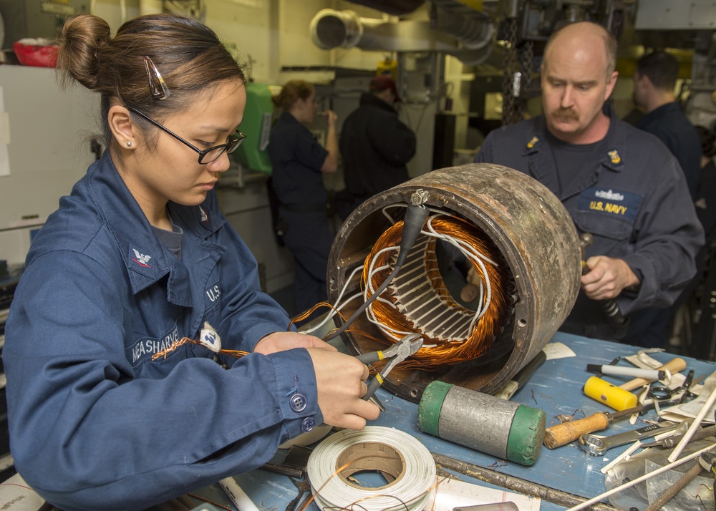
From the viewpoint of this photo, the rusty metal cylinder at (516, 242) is 1.07 m away.
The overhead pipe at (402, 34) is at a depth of 3.28 m.
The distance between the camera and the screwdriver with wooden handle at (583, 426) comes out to 1.11 m.
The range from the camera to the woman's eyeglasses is 1.02 m.
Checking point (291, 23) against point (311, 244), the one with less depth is point (311, 244).
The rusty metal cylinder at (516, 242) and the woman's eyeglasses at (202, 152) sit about 0.45 m from each other.
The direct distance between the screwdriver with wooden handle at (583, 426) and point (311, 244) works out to 1.99 m.
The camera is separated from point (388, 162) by 3.05 m.
